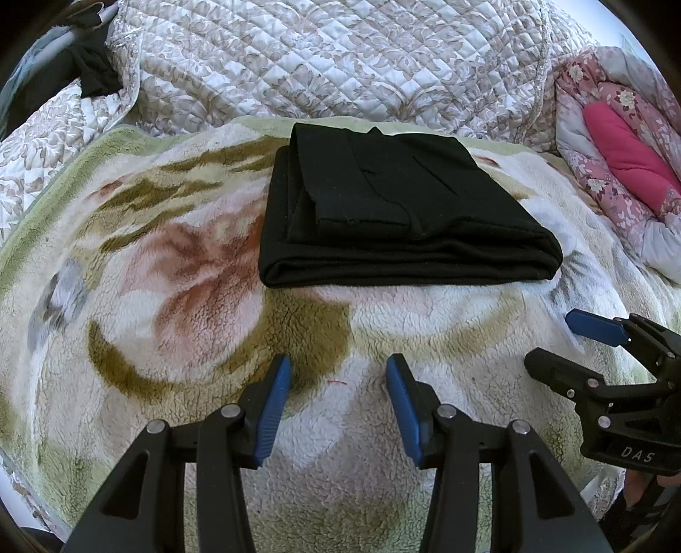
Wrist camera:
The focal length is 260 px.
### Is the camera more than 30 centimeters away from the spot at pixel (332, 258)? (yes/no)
no

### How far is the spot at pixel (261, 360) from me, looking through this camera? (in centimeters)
12.3 centimeters

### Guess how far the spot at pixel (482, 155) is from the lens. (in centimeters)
30.6 centimeters

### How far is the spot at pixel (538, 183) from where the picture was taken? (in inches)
10.8 inches

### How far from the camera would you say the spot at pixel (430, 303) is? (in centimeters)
14.1 centimeters

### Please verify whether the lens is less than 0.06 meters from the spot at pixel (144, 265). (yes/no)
no

